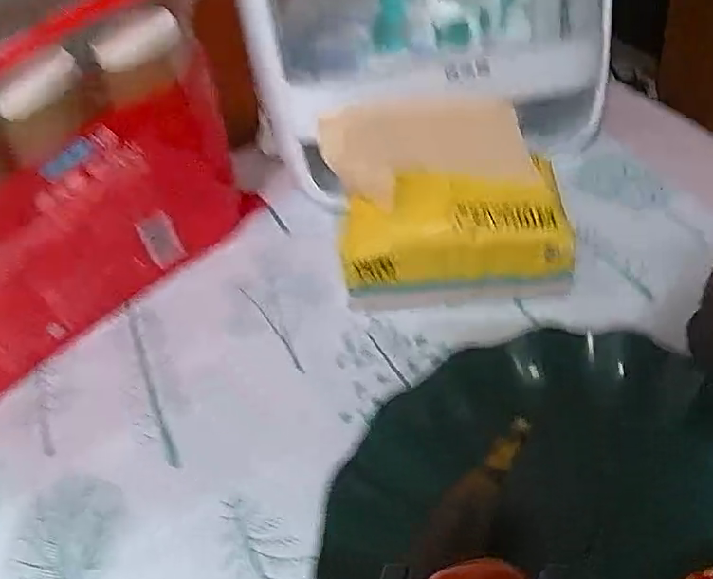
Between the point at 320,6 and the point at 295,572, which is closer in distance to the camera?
the point at 295,572

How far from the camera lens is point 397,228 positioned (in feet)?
1.07

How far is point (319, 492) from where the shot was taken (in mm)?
276

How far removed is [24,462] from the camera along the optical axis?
0.33 metres

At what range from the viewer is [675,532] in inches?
8.42

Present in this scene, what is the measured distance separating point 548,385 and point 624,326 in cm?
7.7

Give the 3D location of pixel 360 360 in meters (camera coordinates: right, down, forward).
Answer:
(0.002, 0.041, 0.333)

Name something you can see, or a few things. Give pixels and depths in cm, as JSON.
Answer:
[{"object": "yellow tissue pack", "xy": [460, 231], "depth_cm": 32.0}, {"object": "red box", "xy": [33, 242], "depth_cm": 33.8}, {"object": "dark green scalloped plate", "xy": [659, 459], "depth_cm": 24.1}]

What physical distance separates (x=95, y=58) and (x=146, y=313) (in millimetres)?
184

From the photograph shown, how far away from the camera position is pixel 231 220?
44.4 cm

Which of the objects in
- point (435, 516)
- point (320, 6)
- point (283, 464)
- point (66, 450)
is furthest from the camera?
point (320, 6)

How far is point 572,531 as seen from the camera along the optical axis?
227mm

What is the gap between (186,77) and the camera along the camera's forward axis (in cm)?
35.3

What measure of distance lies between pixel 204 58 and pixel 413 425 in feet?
0.93

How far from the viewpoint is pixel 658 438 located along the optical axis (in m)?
0.25

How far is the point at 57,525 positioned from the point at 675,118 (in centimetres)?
60.5

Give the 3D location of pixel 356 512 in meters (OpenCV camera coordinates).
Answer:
(-0.001, 0.096, 0.242)

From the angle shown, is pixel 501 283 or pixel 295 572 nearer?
pixel 295 572
